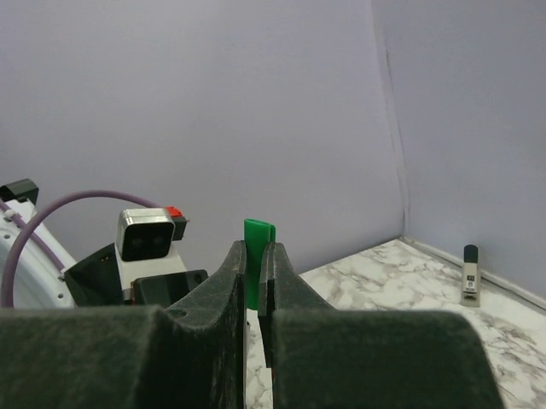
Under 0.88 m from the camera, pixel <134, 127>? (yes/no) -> yes
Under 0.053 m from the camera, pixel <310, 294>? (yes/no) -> no
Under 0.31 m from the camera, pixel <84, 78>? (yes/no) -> no
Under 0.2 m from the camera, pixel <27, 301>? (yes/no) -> no
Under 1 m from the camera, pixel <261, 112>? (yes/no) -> yes
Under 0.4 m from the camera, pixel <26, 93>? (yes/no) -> no
